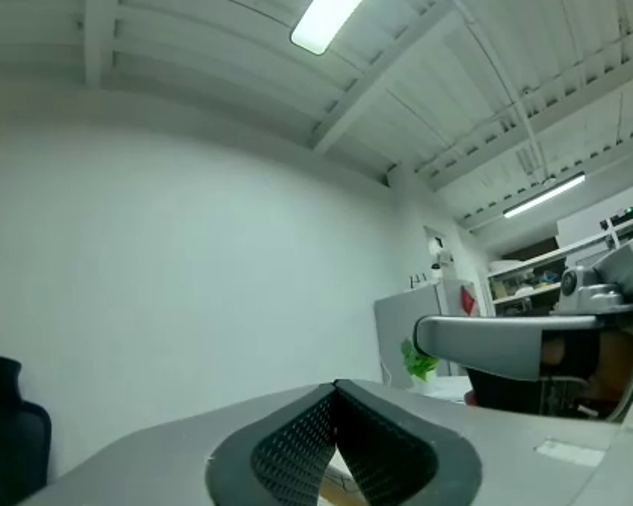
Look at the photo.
Prompt: I'd like to know the distance between the spot at pixel [361, 145] and the spot at pixel [466, 215].
[A] 2.4 metres
[B] 5.2 metres
Response: A

Prompt: I'd like to know the distance between the spot at pixel [319, 104] and the spot at pixel [200, 150].
[A] 0.9 metres
[B] 0.4 metres
Response: A

Prompt: I'd like to know the distance between the spot at pixel [443, 142] and the spot at pixel [115, 249].
[A] 1.6 metres
[B] 2.6 metres
[C] 0.9 metres
Response: B

Prompt: Could you estimate how far the spot at pixel [361, 145] is from the camera?
[A] 3.5 metres
[B] 6.5 metres
[C] 2.0 metres
Response: C

Prompt: How much extra distance from the camera does the spot at pixel [443, 142] have compared with the spot at pixel [115, 249]?
[A] 2.3 metres
[B] 1.1 metres
[C] 10.5 metres
[D] 4.9 metres
Response: B

